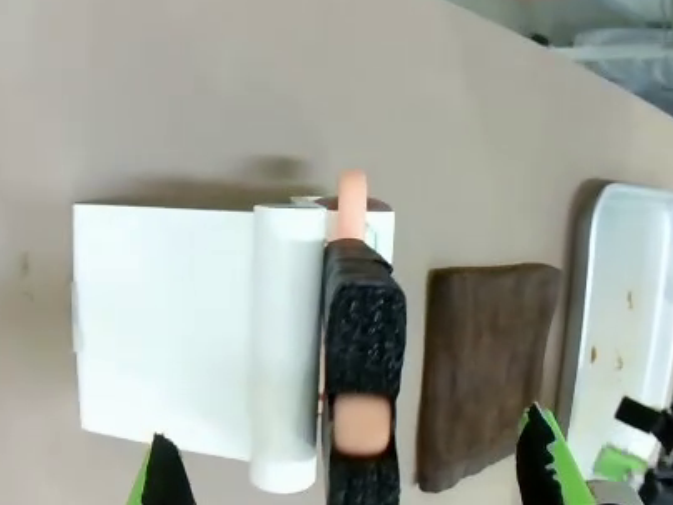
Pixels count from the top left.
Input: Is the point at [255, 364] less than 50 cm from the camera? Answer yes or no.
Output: yes
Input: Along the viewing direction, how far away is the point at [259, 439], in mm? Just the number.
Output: 218
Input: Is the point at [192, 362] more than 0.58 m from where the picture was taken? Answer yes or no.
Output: no
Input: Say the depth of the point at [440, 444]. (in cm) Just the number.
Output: 41.2
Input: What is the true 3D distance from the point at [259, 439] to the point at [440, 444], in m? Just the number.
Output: 0.230
